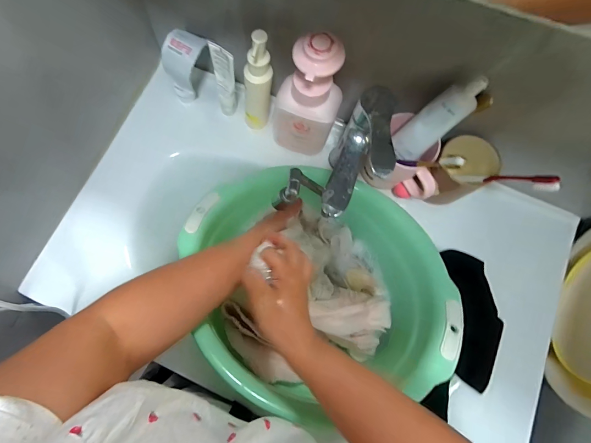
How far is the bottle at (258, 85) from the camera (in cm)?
46.0
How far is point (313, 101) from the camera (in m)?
0.408
